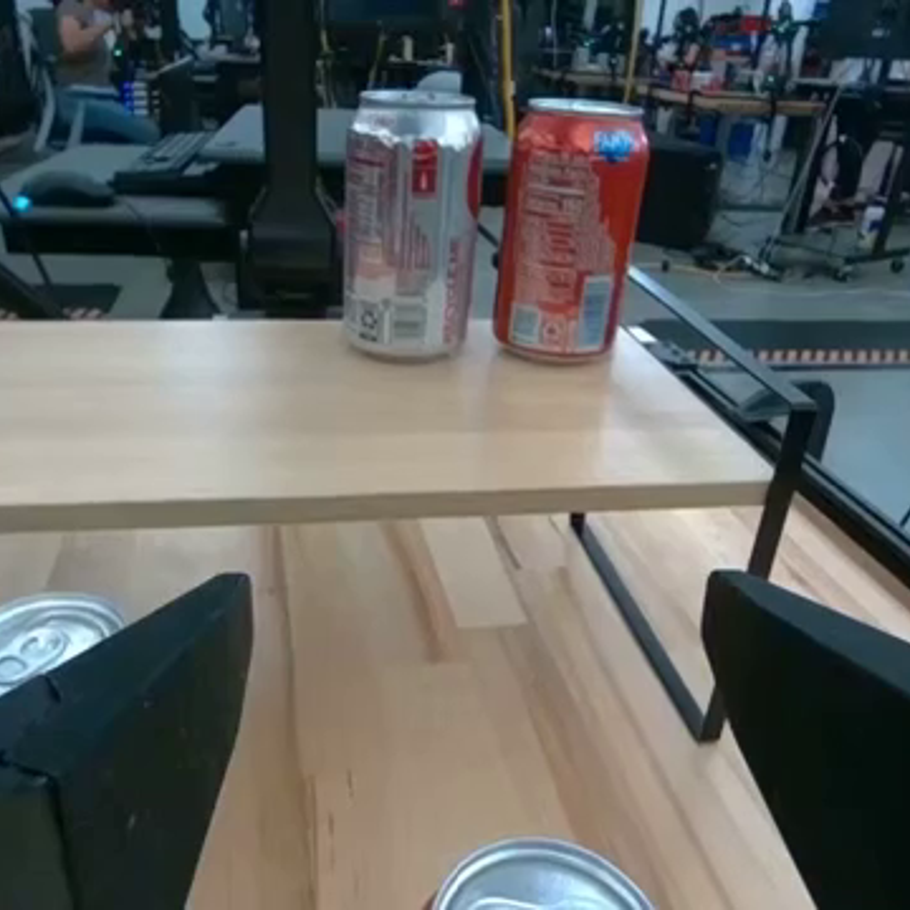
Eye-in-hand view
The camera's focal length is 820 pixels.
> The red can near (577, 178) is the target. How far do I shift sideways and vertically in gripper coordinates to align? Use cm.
Right: 6.5 cm, up: 4.4 cm
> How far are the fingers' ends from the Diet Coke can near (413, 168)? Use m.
0.300 m
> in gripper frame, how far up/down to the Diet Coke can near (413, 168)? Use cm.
Up: 4.8 cm
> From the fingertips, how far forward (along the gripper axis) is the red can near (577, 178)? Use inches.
11.7 in
